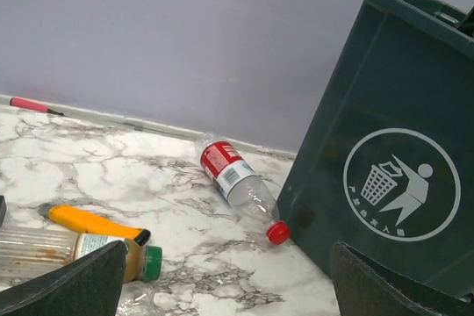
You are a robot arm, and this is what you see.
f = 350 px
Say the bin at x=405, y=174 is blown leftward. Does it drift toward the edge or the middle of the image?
the middle
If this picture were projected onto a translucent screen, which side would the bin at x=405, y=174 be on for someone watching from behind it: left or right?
left
